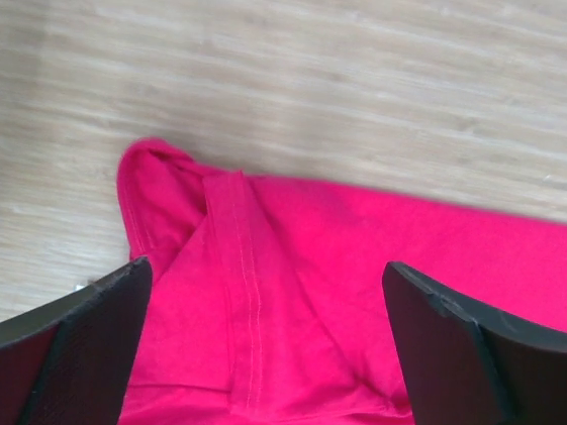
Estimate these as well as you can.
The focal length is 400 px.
From where the picture was taken, the surface at column 185, row 125 is about 0.28 meters away.
From where the picture was taken, the surface at column 534, row 90 is about 0.29 meters away.
From where the picture was taken, the surface at column 462, row 321 is about 0.09 meters away.
